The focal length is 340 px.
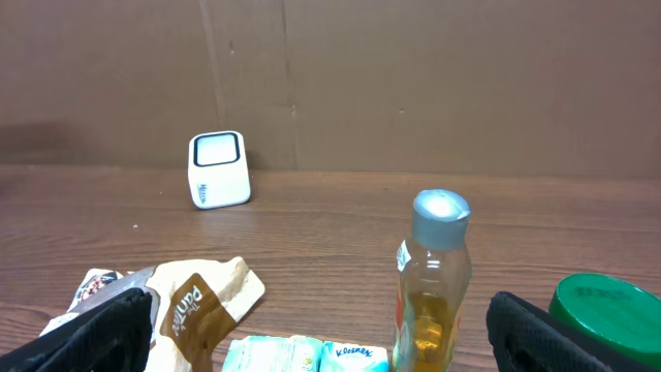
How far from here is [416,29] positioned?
1.693 feet

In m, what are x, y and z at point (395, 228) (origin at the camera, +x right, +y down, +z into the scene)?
(0.092, 0.060, 0.456)

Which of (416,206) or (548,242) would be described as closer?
(416,206)

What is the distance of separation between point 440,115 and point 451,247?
1.387 feet

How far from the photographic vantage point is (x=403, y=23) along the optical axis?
515mm

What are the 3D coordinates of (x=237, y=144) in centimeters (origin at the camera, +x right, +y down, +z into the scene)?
(-15.1, -6.7, 56.0)

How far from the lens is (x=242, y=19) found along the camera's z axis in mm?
553

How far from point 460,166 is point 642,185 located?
0.924 ft

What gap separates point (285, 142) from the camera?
63.6cm

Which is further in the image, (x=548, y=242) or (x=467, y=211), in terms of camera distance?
(x=548, y=242)

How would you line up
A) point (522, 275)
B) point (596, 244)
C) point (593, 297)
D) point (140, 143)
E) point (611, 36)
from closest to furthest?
1. point (593, 297)
2. point (522, 275)
3. point (596, 244)
4. point (611, 36)
5. point (140, 143)

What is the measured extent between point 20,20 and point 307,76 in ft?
1.839

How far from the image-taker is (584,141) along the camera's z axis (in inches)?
21.35

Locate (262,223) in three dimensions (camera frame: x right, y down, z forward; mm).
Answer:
(-93, 56, 483)

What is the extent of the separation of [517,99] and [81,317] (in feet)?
1.990

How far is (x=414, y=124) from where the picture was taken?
0.579m

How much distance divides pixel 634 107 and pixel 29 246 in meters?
0.906

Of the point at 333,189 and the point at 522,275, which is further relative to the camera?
the point at 333,189

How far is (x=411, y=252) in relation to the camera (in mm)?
201

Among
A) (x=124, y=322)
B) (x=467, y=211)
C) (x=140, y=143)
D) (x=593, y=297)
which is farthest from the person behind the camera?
(x=140, y=143)

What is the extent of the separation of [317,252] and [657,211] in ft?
1.572

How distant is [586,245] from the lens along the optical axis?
0.403 metres

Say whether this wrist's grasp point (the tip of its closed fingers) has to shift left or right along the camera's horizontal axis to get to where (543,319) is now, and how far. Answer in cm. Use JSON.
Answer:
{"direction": "right", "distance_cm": 4.8}

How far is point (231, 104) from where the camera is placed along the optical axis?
24.53 inches

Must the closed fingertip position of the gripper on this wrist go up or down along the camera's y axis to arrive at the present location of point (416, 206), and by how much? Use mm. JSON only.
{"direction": "up", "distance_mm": 22}

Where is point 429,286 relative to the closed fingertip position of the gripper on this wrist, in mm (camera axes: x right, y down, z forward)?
(60, 25, 101)

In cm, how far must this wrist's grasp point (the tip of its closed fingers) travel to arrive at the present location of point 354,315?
24.7
